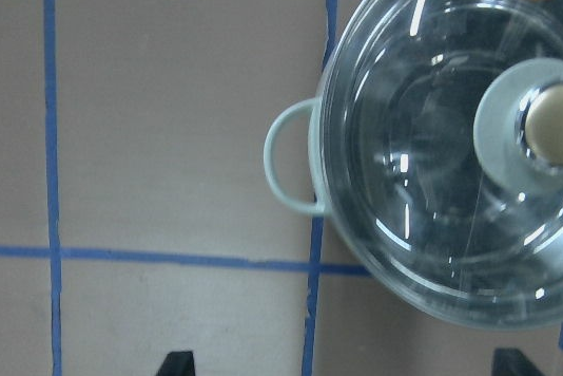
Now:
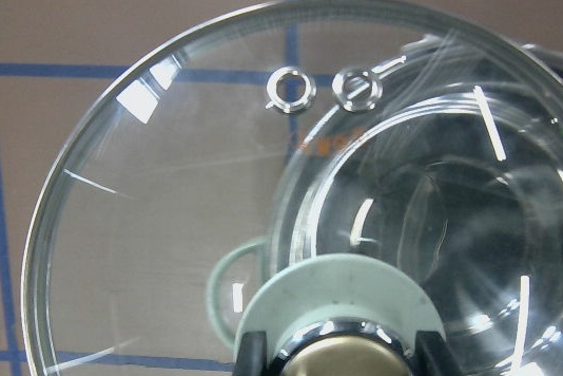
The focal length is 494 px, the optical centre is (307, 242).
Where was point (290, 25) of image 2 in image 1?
out of view
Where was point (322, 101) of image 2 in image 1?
out of view
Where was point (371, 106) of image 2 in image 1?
out of view
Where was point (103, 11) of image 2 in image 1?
out of view
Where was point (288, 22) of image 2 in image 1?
out of view
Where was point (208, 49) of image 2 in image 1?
out of view
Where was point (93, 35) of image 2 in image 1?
out of view
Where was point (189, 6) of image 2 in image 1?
out of view
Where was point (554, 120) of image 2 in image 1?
out of view
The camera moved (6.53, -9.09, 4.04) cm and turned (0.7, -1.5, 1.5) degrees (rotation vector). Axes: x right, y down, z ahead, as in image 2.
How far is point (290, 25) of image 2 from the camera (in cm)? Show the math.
Same point in image 1: out of view, so can't triangulate
Depth by eye ≈ 18.8 cm
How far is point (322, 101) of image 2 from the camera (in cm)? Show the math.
Same point in image 1: out of view, so can't triangulate
Depth by eye ≈ 20.8 cm
